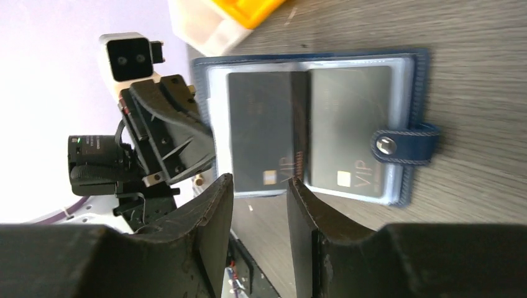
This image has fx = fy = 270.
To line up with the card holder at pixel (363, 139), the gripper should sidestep right.
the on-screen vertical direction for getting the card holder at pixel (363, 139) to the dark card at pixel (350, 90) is up
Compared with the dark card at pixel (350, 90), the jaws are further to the left in the image.
